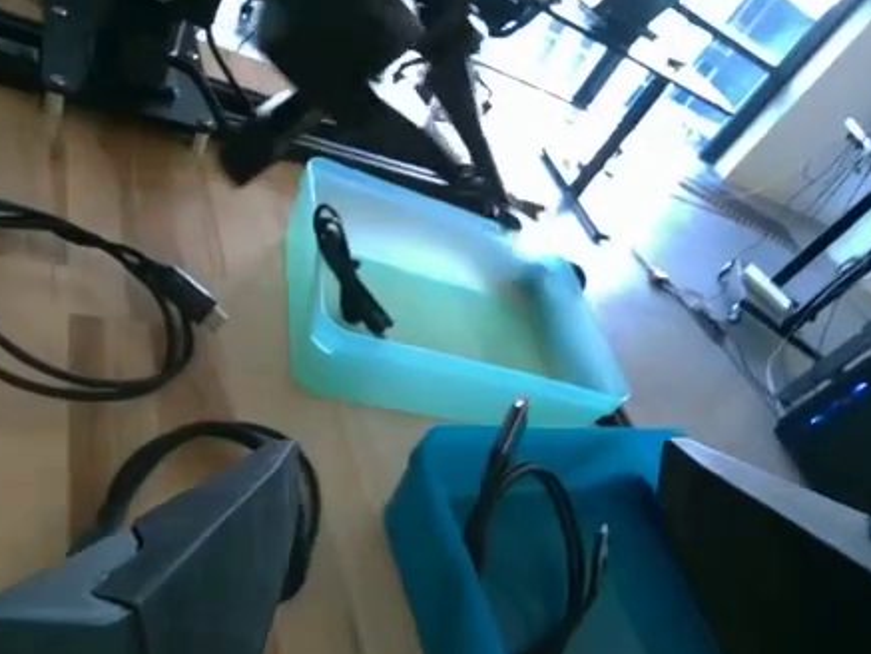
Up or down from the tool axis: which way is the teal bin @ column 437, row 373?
It's down.
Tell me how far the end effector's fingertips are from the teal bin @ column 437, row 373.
Estimated at 12.7 inches.
